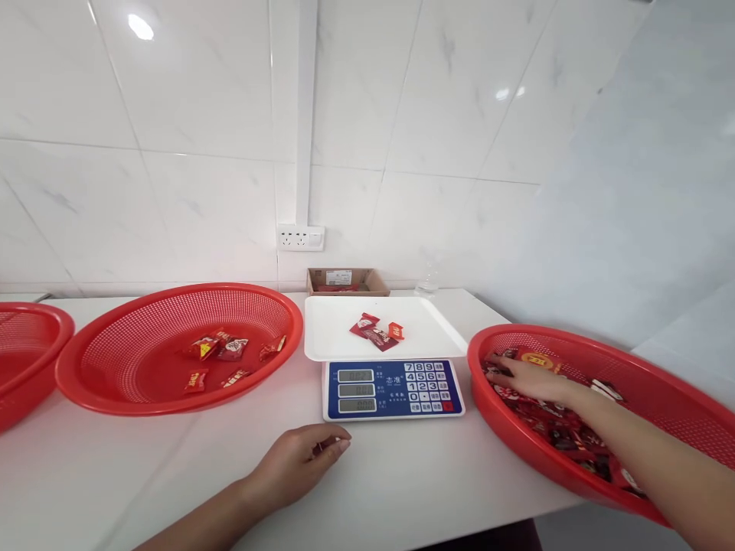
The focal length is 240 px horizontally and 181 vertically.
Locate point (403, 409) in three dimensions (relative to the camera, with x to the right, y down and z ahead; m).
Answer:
(0.055, 0.284, 0.395)

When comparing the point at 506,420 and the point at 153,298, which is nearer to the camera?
the point at 506,420

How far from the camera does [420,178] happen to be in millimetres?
611

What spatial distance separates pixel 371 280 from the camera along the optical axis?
0.747 m

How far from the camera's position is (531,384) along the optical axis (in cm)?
37.5

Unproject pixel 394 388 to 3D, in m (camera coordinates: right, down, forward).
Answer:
(0.042, 0.249, 0.408)

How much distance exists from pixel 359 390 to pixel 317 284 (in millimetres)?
413

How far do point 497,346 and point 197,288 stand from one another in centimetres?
61.5

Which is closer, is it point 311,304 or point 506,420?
point 506,420

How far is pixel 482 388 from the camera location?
1.218 ft

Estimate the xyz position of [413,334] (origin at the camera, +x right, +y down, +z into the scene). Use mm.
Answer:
(86, 150, 477)

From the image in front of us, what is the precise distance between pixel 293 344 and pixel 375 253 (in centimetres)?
42.7

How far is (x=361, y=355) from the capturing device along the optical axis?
0.405m

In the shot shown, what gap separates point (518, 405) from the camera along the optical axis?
1.435 feet

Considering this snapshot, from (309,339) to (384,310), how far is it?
193mm

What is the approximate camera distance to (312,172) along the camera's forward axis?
20.76 inches

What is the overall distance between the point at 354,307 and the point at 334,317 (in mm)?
65

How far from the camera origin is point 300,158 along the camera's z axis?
49.5 cm

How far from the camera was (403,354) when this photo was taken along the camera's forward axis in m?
0.427

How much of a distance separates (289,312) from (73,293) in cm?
68.0
